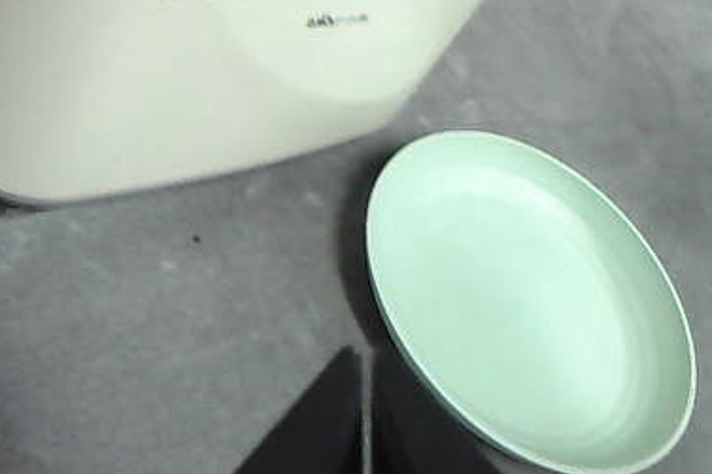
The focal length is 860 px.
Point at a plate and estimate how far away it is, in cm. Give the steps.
Position in the image: (527, 303)
Endpoints: (389, 164), (671, 446)
Apparent size = √((671 − 389)² + (446 − 164)²) = 399 px
Actual size ≈ 19.8 cm
Distance from the camera = focal length × actual size / apparent size = 860 × 19.8 / 399 = 42.7 cm
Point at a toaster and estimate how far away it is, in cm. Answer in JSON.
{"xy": [133, 0], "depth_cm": 27.5}
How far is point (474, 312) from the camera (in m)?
0.45
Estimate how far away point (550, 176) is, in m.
0.52
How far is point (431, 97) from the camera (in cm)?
55.3
